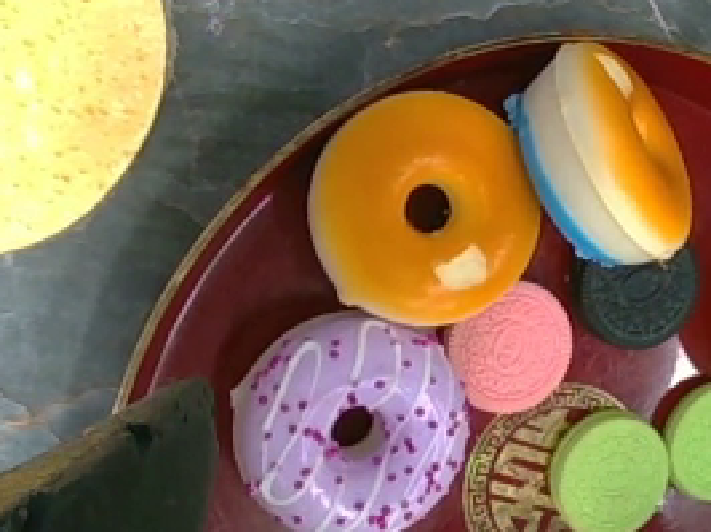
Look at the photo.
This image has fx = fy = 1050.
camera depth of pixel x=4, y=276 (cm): 30.7
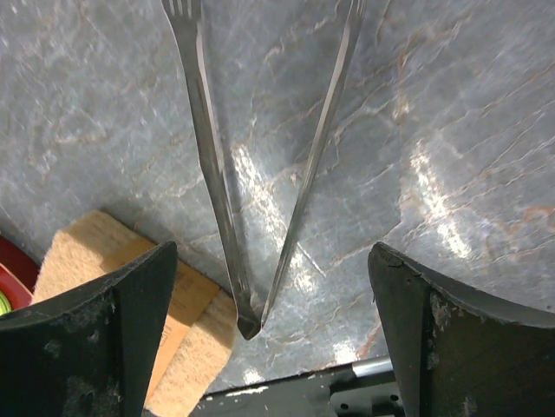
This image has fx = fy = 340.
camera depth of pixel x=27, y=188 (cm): 28.9
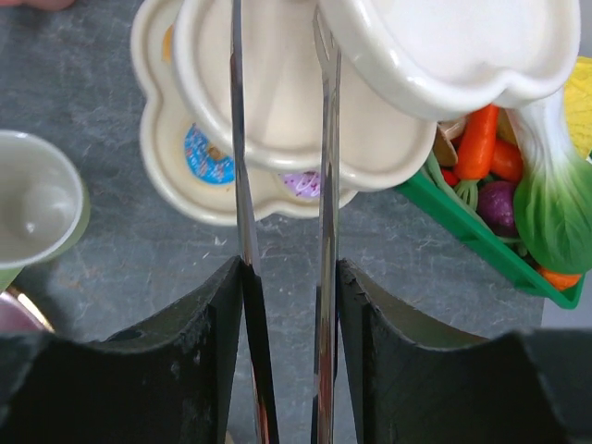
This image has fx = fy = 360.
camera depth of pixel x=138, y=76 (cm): 33.1
